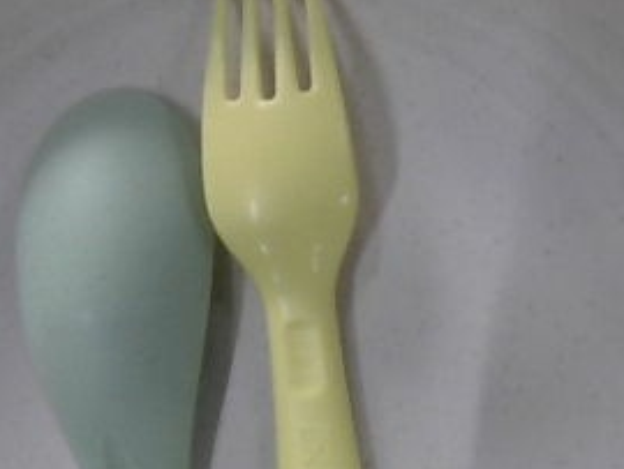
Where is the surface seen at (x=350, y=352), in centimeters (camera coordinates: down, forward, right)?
(2.1, 19.2, 0.7)

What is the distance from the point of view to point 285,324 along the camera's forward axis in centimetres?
18.5

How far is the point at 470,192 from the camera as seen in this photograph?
186mm

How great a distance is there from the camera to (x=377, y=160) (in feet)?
0.62

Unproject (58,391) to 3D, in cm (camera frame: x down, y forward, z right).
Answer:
(2.6, 18.6, -4.2)

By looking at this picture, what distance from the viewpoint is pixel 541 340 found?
0.19m

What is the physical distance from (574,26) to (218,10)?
61 mm

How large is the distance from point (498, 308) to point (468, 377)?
1.3cm

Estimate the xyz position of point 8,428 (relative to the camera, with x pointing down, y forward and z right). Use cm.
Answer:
(3.5, 20.4, -5.5)

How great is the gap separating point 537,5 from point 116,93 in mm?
76

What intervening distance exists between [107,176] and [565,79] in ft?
0.26

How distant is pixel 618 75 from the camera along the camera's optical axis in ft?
0.56

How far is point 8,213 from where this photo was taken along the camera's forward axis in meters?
0.20

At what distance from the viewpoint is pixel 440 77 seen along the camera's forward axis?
0.605 feet

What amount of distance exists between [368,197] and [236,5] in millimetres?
41

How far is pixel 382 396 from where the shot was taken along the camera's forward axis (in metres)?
0.19

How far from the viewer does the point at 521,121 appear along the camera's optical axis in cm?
18.2

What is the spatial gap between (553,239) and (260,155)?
5.3 cm
